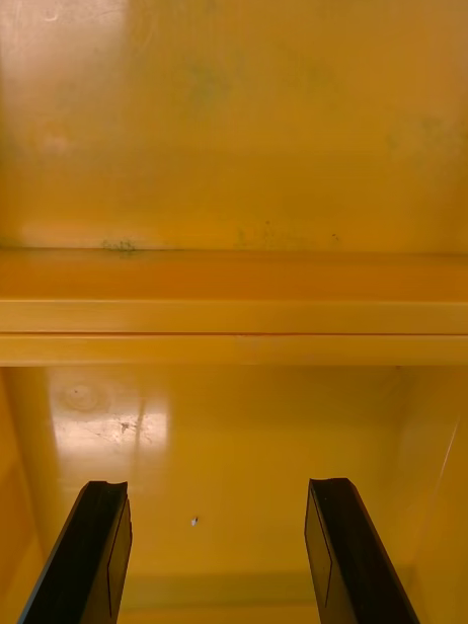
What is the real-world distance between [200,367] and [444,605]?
264mm

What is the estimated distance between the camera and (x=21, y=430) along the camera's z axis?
0.848 ft

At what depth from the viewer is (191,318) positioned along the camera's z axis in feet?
0.54

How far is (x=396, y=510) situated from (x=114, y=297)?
277 millimetres

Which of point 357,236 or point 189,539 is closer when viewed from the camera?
point 357,236

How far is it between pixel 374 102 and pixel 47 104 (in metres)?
0.16

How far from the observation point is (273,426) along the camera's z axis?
10.64 inches

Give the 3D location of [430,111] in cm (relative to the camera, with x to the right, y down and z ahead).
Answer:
(9.9, -10.1, 20.0)

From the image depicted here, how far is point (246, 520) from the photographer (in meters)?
0.30

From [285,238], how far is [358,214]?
4.2 cm

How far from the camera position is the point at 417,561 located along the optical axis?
0.33 meters

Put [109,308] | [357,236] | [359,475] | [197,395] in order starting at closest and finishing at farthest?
1. [109,308]
2. [357,236]
3. [197,395]
4. [359,475]

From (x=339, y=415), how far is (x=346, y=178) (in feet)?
0.50

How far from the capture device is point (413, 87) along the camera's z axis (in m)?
0.20

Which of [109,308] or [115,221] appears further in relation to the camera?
[115,221]

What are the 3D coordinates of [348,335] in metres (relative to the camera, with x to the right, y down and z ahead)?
(0.049, 0.010, 0.173)

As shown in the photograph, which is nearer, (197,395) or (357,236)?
(357,236)

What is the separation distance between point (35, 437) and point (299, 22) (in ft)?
0.93

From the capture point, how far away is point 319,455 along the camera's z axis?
0.28 metres

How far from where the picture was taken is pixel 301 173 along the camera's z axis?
207 millimetres

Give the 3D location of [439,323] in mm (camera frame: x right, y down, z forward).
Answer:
(89, 5, 174)

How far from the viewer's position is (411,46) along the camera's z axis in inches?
7.39

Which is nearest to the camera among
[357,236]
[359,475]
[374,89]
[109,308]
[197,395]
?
[109,308]
